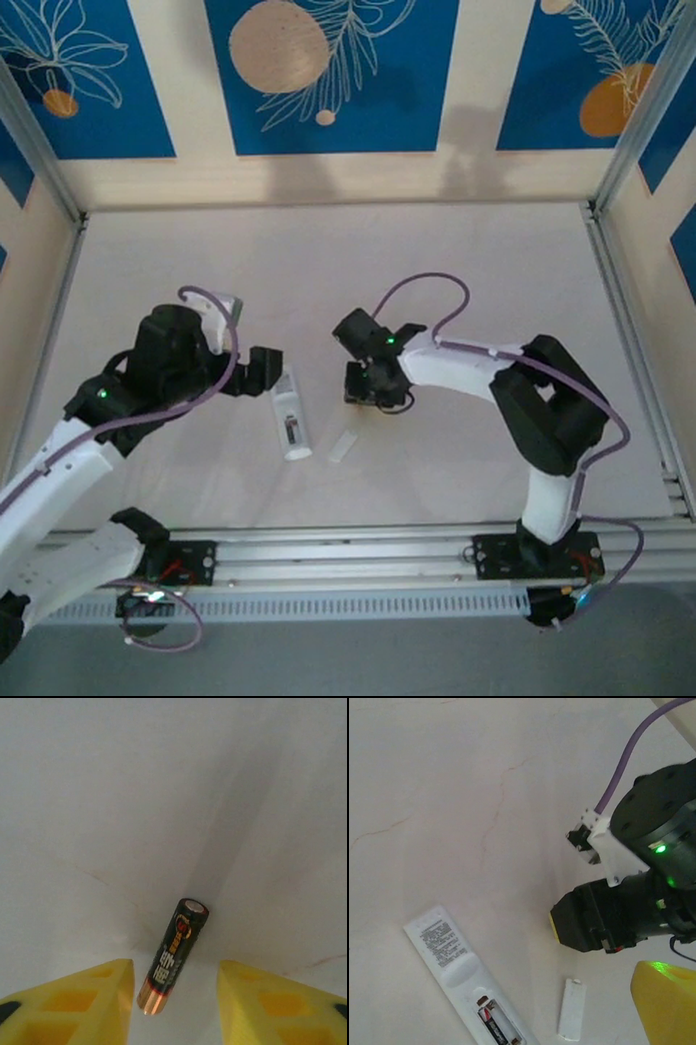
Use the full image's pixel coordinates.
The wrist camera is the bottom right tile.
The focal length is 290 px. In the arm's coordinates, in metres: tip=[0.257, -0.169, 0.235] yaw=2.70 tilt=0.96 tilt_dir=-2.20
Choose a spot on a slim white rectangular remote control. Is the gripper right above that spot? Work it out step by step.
Slim white rectangular remote control: pixel (441, 947)
Spot straight below the gripper: (434, 1007)
Gap right in the image ≈ 0.003 m
Gap up in the image ≈ 0.055 m
Image right, in the arm's axes = (cos(yaw), sin(yaw)) = (cos(2.70), sin(2.70)) = (-0.904, 0.427)
Image up, in the arm's axes = (-sin(yaw), cos(yaw)) = (-0.427, -0.904)
Move = gap right × image right + gap up × image up = 0.003 × (-0.904, 0.427) + 0.055 × (-0.427, -0.904) = (-0.026, -0.048) m
Target = tip + move = (0.257, -0.169) + (-0.026, -0.048) = (0.231, -0.217) m
Length of the move = √((-0.026)² + (-0.048)²) = 0.055 m
Lined up (within 0.02 m)? 0.055 ≥ 0.02, so no
